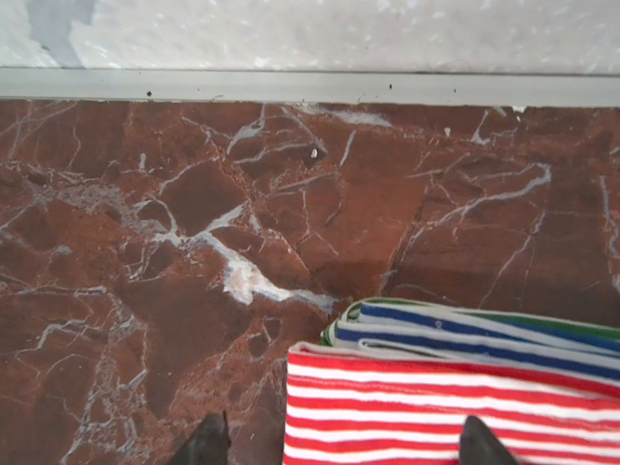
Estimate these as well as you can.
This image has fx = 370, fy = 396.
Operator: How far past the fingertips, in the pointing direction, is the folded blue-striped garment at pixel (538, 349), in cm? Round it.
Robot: 7 cm in the pointing direction.
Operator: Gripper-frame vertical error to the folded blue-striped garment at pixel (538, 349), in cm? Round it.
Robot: The gripper should go 5 cm down.
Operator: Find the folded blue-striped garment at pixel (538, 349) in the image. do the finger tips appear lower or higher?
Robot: In the image, the finger tips appear lower than the folded blue-striped garment at pixel (538, 349).
